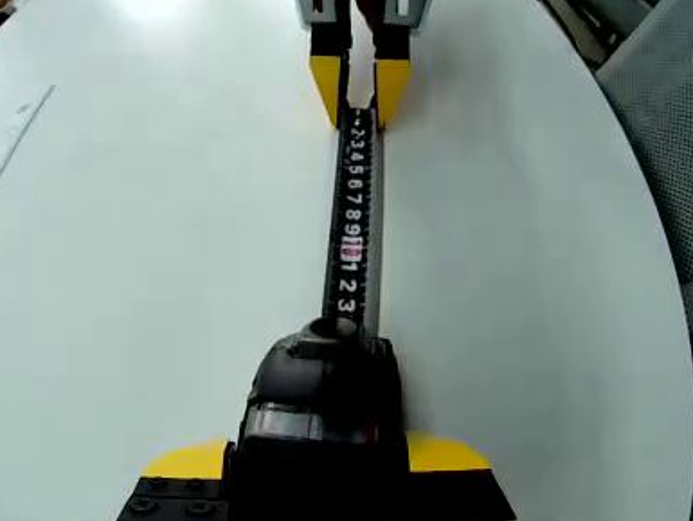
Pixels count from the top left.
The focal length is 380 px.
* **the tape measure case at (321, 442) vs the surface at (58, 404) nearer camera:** The tape measure case at (321, 442).
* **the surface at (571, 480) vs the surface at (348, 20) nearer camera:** The surface at (571, 480).
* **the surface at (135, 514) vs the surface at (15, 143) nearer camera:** The surface at (135, 514).
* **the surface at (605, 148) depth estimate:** 9.1 in.
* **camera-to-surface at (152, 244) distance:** 8.4 in.
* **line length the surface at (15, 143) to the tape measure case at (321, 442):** 17.4 in.
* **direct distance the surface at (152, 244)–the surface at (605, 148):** 12.8 in.
